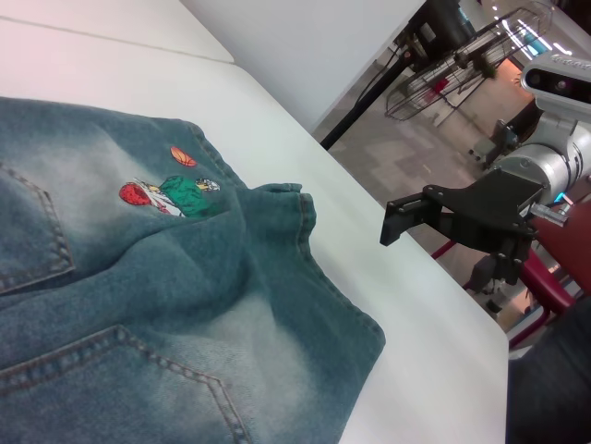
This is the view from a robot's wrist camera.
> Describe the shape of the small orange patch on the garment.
It is a roughly oval patch.
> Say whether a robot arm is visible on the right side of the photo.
Yes, it is.
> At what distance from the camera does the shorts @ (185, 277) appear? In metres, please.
Approximately 0.357 m
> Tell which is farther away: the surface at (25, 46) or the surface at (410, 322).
The surface at (410, 322)
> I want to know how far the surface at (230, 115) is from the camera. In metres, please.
Approximately 0.716 m
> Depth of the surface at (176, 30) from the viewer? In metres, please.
Approximately 0.818 m
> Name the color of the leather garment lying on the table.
It's blue denim, not leather.
